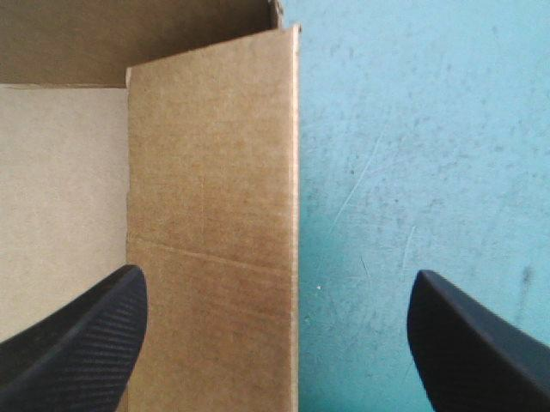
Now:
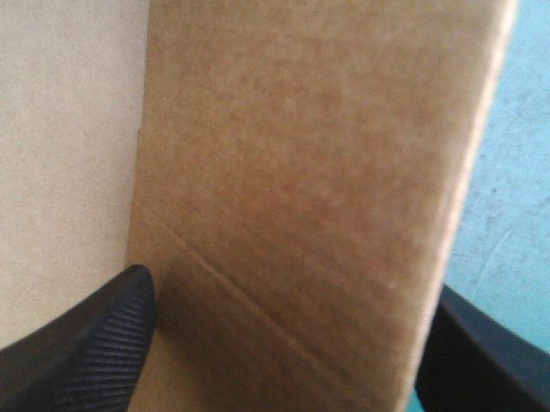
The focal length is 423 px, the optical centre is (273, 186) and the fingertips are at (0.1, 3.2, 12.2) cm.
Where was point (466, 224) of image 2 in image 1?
[384, 226]
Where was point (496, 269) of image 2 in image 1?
[412, 254]
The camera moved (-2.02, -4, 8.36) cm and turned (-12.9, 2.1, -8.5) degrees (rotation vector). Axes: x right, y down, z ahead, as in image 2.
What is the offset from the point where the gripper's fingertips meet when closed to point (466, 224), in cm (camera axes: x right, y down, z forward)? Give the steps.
Same point in image 1: (384, 226)
Lens distortion: small
Corrected for the turn = (384, 226) rotated by (12.9, -2.1, 8.5) degrees = (368, 146)
Shift in x = 368 − 466 = -98 px
Pixels from centre = 368 − 273 = 95 px
Depth = (focal length × move right − pixels from centre × move ahead) / shift = (423 × (-2.02) − 95 × 8.36) / (-98) = (-854.46 − 794.2) / (-98) = -1648.66 / (-98) = 16.8 cm
Right of the camera = (x − centre x) × depth / focal length = (466 − 273) × 16.8 / 423 = 7.7 cm
Down from the camera = (y − centre y) × depth / focal length = (224 − 186) × 16.8 / 423 = 1.5 cm
Offset = (right, down, depth) − fingertips = (7.7, 1.5, 16.8) − (0.1, 3.2, 12.2) = (7.6, -1.7, 4.6) cm
Between the fingers? no
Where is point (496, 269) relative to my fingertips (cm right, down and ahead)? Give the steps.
Same point in image 1: (412, 254)
Lens distortion: small
Corrected for the turn = (412, 254) rotated by (12.9, -2.1, 8.5) degrees = (389, 176)
Shift in x = 389 − 496 = -107 px
Pixels from centre = 389 − 273 = 116 px
Depth = (focal length × move right − pixels from centre × move ahead) / shift = (423 × (-2.02) − 116 × 8.36) / (-107) = (-854.46 − 969.76) / (-107) = -1824.22 / (-107) = 17.0 cm
Right of the camera ≈ 8.8 cm
Down from the camera ≈ 3.3 cm
Offset = (right, down, depth) − fingertips = (8.8, 3.3, 17.0) − (0.1, 3.2, 12.2) = (8.7, 0.1, 4.8) cm
Between the fingers? no
